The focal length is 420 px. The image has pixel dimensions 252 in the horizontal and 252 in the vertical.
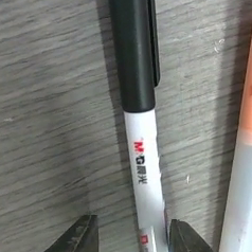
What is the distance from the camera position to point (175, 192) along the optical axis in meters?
0.15

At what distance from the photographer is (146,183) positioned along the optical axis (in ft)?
0.46

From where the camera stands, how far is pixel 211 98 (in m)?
0.14

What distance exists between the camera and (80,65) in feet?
0.44

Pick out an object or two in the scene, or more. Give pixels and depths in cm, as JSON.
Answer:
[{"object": "black clip cap", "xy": [133, 45], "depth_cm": 12.7}]

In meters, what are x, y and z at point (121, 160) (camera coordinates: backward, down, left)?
(-0.145, 0.012, 0.002)

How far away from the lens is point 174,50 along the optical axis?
13.8 cm

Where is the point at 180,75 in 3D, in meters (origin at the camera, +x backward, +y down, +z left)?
(-0.141, -0.016, -0.018)

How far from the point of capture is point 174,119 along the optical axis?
14.4 cm

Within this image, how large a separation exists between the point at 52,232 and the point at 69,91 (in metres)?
0.05

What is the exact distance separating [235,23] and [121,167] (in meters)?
0.06

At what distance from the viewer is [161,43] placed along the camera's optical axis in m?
0.14

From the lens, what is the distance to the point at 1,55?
0.425ft

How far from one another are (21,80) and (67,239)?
2.03 inches

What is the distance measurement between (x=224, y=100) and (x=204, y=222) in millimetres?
48
